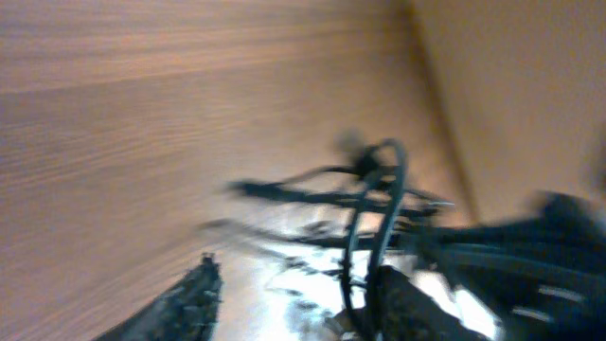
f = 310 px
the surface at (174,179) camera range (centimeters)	42
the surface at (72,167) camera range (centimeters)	35
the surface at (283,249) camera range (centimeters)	51
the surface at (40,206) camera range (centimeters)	33
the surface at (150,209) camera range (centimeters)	40
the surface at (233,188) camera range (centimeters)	47
